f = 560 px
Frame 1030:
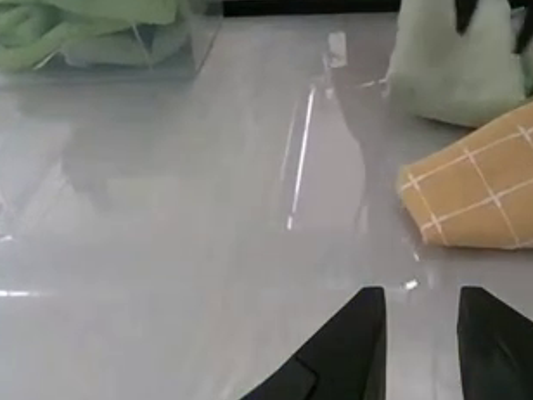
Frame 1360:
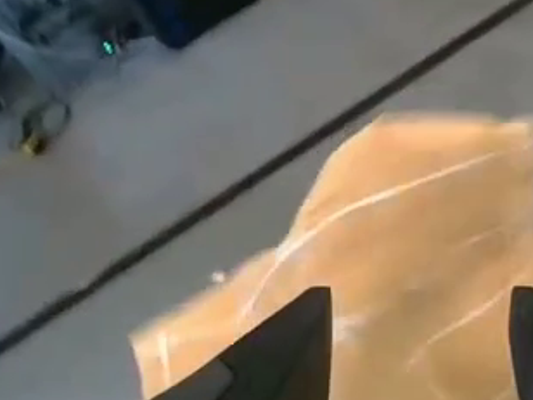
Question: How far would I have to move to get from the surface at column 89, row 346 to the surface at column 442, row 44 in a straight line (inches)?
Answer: 60.6

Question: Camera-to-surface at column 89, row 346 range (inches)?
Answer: 72.1

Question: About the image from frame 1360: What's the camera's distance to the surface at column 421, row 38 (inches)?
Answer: 79.0

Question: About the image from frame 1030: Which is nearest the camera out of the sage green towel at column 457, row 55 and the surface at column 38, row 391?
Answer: surface at column 38, row 391

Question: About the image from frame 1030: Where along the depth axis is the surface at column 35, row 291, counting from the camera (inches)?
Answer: 12.5

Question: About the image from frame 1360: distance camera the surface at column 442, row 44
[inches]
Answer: 76.4

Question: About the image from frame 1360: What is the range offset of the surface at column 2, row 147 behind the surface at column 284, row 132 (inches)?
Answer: 34.4

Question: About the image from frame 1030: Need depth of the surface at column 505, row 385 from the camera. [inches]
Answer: 2.8

